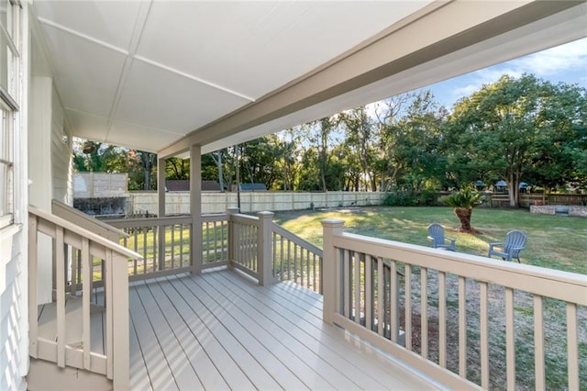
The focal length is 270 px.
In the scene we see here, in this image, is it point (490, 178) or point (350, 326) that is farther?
point (490, 178)

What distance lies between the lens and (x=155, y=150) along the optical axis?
6.20 metres

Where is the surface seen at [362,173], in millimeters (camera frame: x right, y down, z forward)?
(6540, -2122, 25531)

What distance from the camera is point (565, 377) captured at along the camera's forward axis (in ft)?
8.98

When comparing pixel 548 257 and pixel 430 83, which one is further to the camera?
pixel 548 257

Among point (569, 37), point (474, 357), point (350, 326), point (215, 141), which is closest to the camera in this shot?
point (569, 37)

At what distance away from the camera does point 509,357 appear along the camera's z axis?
148cm

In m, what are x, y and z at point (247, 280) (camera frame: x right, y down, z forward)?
(-0.69, 1.26, 4.03)

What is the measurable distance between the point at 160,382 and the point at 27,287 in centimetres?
103

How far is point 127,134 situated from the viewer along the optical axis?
495 cm

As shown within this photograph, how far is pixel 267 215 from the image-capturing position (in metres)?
3.82

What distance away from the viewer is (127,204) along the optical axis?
1305 cm

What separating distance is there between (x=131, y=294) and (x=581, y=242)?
12217 millimetres

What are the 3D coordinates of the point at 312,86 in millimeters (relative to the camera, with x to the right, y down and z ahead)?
(148, -856, 2129)

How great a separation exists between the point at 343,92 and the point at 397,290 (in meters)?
1.60

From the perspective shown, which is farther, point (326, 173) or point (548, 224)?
point (326, 173)

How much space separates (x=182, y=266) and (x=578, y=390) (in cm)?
435

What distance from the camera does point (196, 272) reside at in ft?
14.2

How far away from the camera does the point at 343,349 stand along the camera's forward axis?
2234 millimetres

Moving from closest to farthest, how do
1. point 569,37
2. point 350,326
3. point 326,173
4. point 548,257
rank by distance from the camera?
point 569,37
point 350,326
point 548,257
point 326,173

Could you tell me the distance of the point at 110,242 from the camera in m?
1.69

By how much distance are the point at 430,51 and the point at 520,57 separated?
68 cm

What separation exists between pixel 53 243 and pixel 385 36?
11.7 feet
